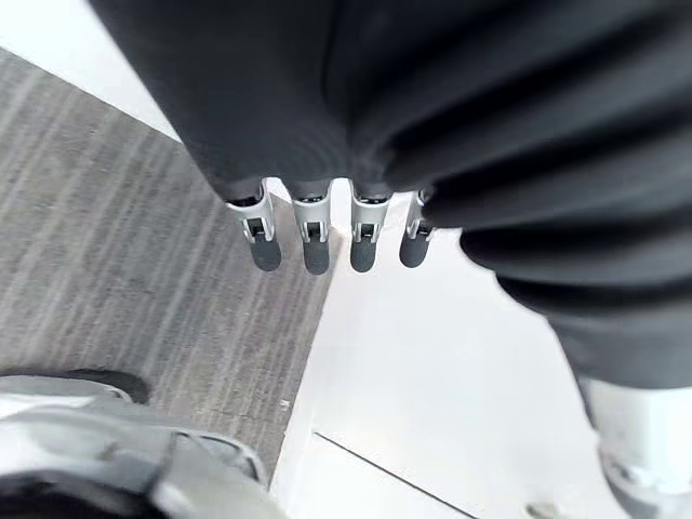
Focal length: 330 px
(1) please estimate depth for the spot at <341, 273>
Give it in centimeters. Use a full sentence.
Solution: From the look of it, the spot at <341, 273> is 70.6 cm from the camera.
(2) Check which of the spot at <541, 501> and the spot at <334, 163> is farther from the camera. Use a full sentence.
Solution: Measured from the camera, the farther of the spot at <541, 501> and the spot at <334, 163> is the spot at <541, 501>.
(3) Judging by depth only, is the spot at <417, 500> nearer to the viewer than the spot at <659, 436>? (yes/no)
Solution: no
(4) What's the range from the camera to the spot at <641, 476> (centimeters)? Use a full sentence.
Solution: The depth at the spot at <641, 476> is 7.9 cm.
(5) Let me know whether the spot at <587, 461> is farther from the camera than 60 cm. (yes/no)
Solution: no
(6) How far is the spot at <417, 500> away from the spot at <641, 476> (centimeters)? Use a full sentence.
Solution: The vector from the spot at <417, 500> to the spot at <641, 476> has a length of 35.2 cm.
